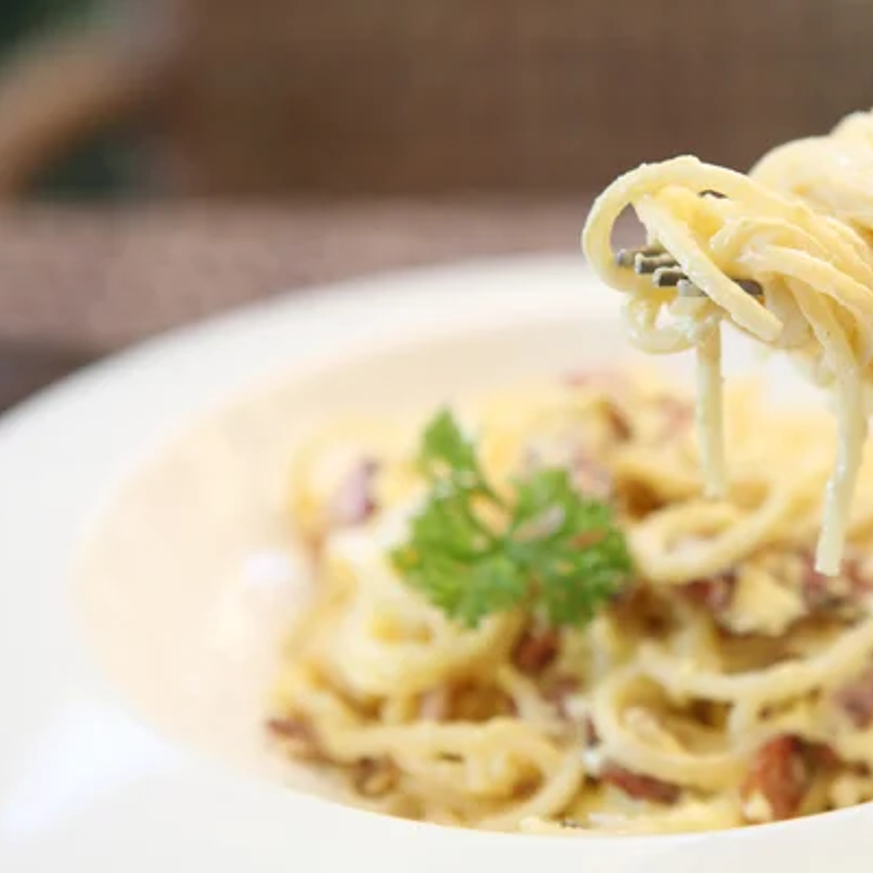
From the lens, the green parsley garnish is about 35.4 centimeters away.
From the lens, the bacon piece seen at (780, 775) is about 33.3 centimeters away.
From the lens, pixel (537, 551) is about 34.9 centimeters away.
From the lens, the pale yellow pasta seen at (658, 653) is about 35.0 centimeters away.
From the lens, pixel (245, 513) is about 40.6 centimeters away.
